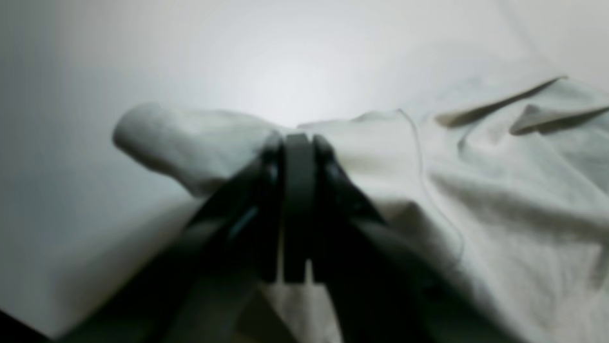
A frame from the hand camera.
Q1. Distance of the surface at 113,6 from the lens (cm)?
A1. 23.6 cm

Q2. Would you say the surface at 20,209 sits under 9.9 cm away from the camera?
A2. no

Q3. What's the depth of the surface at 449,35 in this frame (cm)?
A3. 31.0 cm

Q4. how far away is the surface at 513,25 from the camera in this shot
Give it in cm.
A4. 33.7 cm

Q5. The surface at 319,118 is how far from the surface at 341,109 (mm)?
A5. 20 mm

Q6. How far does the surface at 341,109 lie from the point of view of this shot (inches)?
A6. 10.2 in

